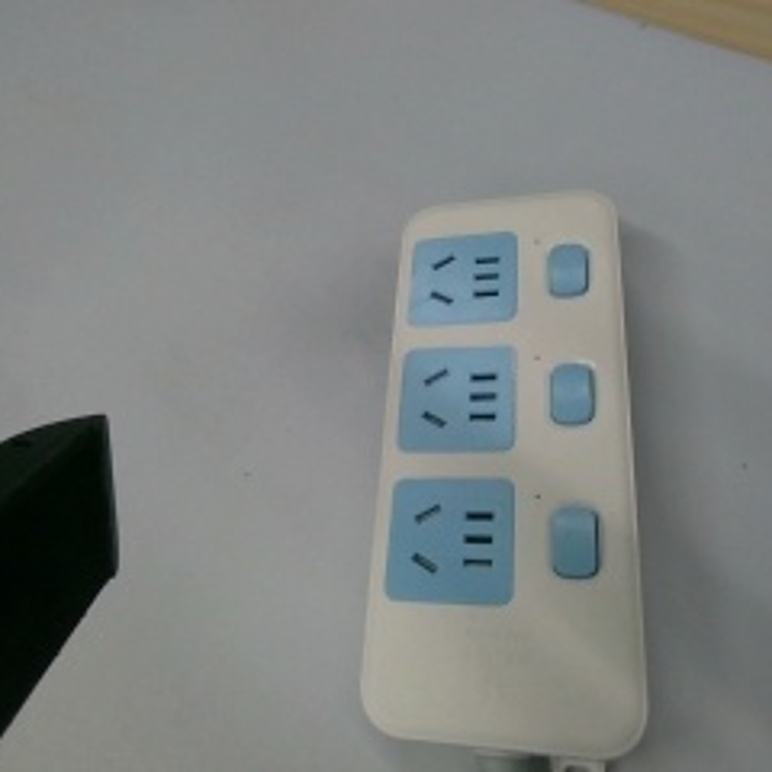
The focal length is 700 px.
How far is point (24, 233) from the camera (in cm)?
34.5
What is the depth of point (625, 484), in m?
0.183
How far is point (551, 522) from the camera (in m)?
0.183
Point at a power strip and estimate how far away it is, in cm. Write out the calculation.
Position in the image: (506, 654)
Endpoints: (381, 480), (632, 480)
Apparent size = 632 − 381 = 251 px
Real size ≈ 6.8 cm
Depth = focal length × real size ÷ apparent size = 700 × 6.8 ÷ 251 = 19.0 cm
